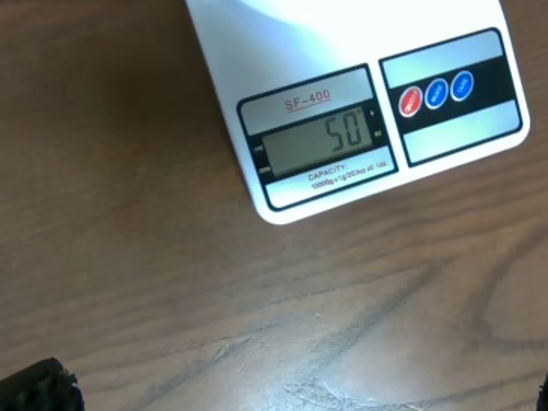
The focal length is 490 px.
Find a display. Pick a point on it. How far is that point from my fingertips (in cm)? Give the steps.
Where the fingertips would meet: at (308, 396), depth ≈ 9.5 cm
Display: at (331, 137), depth ≈ 23.8 cm
Forward = object depth − fingertip depth = 23.8 − 9.5 = 14.3 cm
Right of the fingertips ≈ 1.0 cm
Down from the fingertips ≈ -7.5 cm
Total distance = √(forward² + right² + down²) = √(14.3² + 1.0² + (-7.5)²) = 16.2 cm
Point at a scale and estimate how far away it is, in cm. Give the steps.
Location: (356, 39)
Edges: (217, 92), (497, 0)
Apparent span = √((497 − 217)² + (92 − 0)²) = 295 px
Physical span ≈ 15.1 cm
Distance = focal length × physical span / apparent span = 490 × 15.1 / 295 = 25.1 cm
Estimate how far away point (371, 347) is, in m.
0.257
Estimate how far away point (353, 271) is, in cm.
25.7
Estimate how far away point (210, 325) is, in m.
0.245
